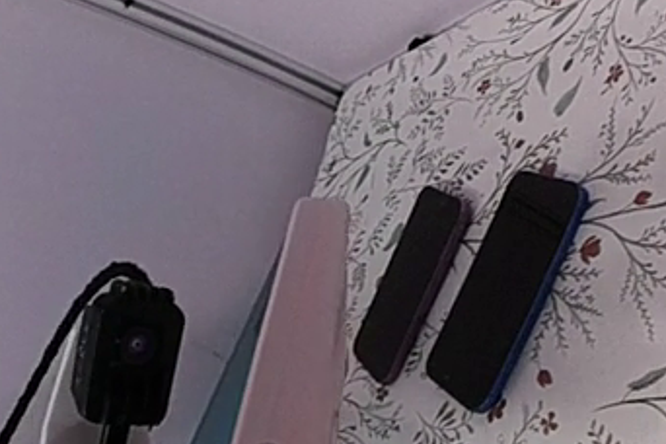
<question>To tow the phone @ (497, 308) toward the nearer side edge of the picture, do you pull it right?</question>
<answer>yes</answer>
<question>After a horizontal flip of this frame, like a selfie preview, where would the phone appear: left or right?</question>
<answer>left</answer>
